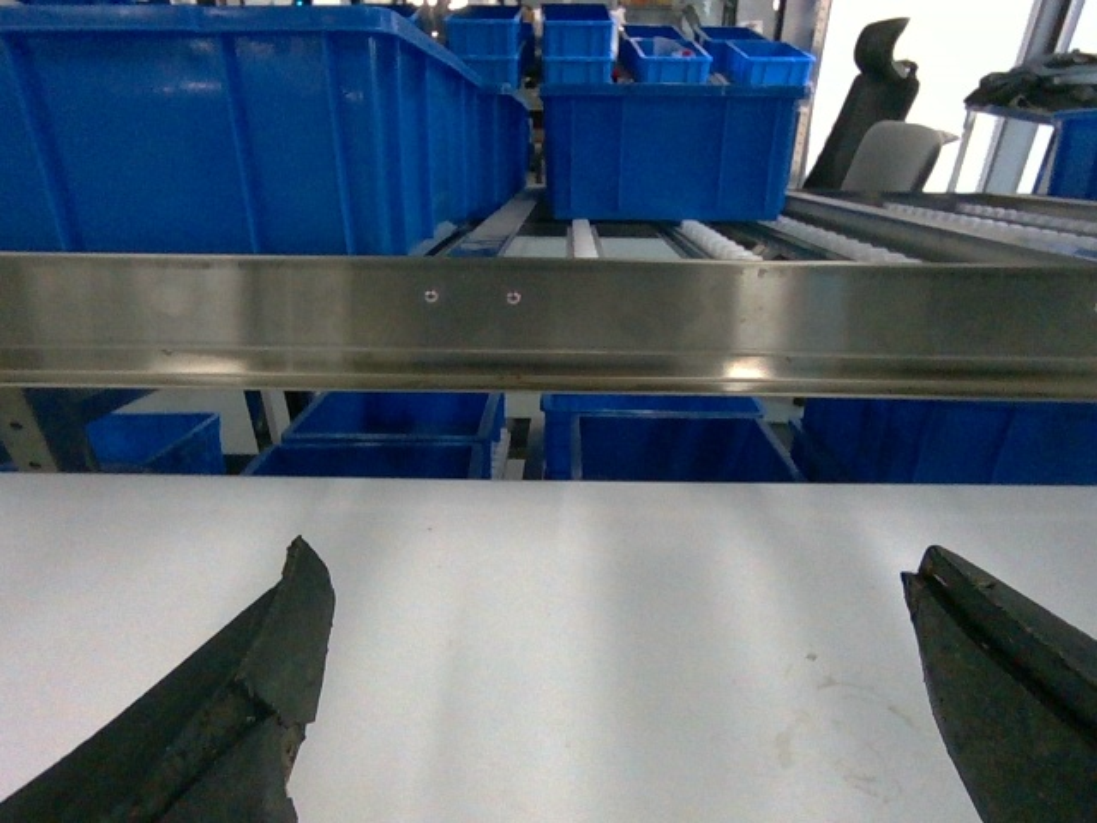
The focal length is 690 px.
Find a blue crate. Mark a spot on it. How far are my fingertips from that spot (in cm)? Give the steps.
Where the fingertips would meet: pixel (623, 580), depth ≈ 10.0 cm
Blue crate: pixel (703, 153), depth ≈ 91.4 cm
Forward = object depth - fingertip depth = 91.4 - 10.0 = 81.4 cm
Right of the fingertips ≈ 17.7 cm
Down from the fingertips ≈ -38.3 cm
Distance = √(forward² + right² + down²) = √(81.4² + 17.7² + (-38.3)²) = 91.7 cm
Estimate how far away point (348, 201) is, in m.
0.473
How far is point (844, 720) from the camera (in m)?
0.376
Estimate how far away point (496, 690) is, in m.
0.392
